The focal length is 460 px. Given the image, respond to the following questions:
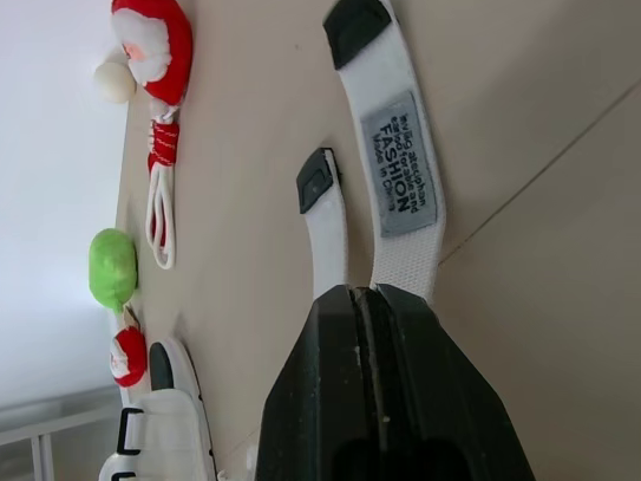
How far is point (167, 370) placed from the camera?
0.368m

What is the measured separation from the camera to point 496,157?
0.109m

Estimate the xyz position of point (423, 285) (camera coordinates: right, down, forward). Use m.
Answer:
(0.026, 0.012, 0.119)

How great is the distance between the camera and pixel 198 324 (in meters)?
0.351

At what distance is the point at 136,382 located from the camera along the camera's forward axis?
546mm

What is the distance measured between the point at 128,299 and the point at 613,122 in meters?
0.578

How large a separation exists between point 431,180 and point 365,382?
0.073 m

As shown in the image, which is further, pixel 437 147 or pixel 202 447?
pixel 202 447

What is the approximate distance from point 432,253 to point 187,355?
30.0 centimetres

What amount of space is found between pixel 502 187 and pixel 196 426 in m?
0.302

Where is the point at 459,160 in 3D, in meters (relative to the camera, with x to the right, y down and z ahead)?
(0.035, -0.020, 0.118)

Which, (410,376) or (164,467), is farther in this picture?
(164,467)

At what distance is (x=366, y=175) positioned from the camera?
13.9cm

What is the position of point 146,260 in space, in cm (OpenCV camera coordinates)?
(-19.6, 2.3, 52.0)

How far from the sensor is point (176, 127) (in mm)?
356

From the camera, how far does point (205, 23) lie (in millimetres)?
305

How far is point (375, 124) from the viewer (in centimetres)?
13.7

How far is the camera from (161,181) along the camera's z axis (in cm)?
37.9

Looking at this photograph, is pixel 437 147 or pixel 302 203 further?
pixel 302 203

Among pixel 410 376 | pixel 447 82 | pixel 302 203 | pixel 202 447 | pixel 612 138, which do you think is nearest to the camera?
pixel 410 376

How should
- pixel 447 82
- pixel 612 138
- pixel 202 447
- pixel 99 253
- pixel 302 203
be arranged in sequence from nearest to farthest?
pixel 612 138
pixel 447 82
pixel 302 203
pixel 202 447
pixel 99 253

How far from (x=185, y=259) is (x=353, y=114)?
26.9 cm

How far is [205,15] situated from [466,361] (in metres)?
0.304
